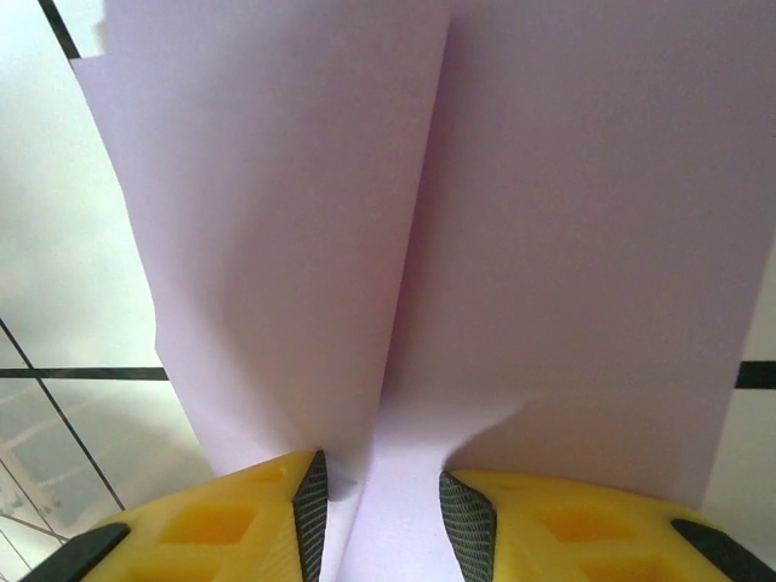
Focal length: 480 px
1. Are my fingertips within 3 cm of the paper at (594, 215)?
No.
